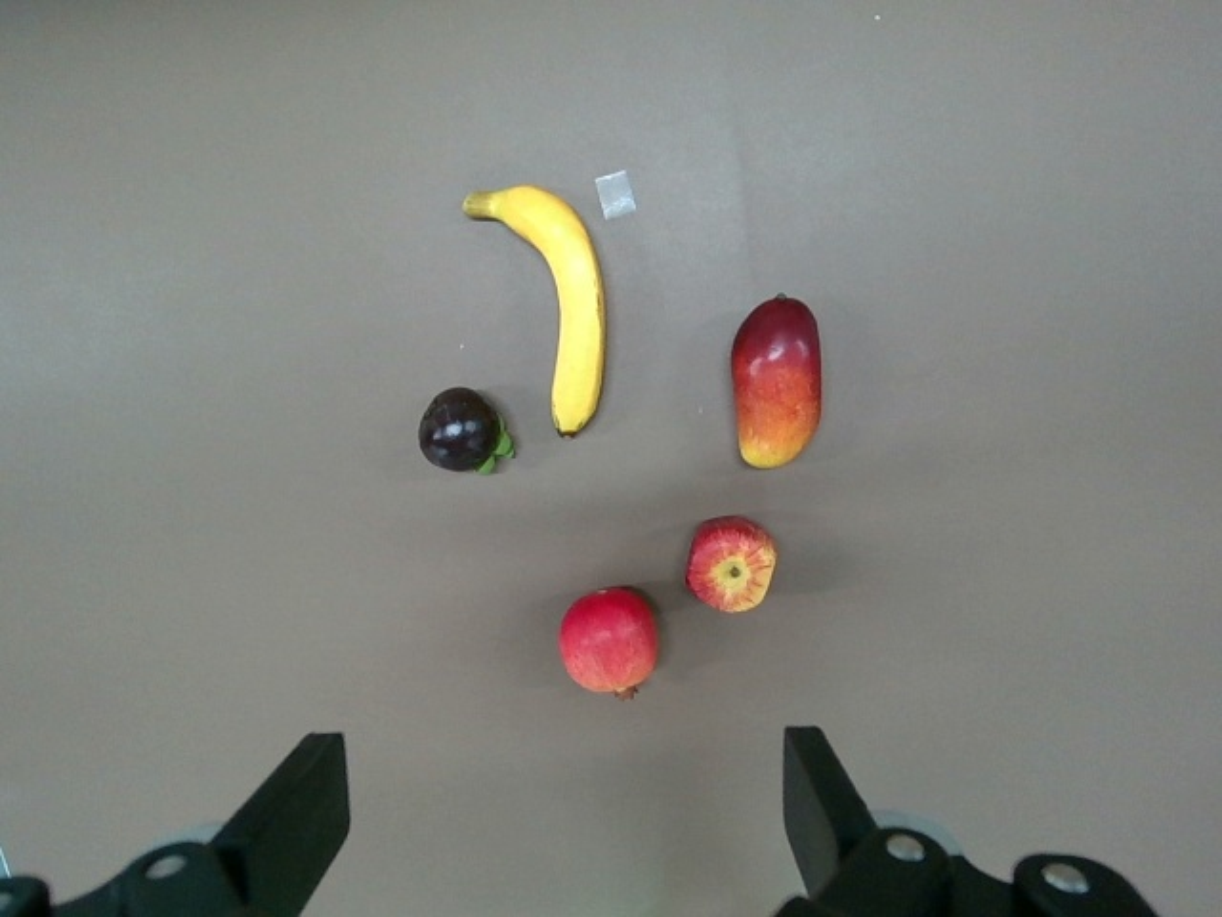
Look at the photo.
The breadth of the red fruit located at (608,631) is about 7.3 centimeters.
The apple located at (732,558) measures 6.1 centimeters across.
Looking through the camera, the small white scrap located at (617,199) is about 54.2 centimeters away.
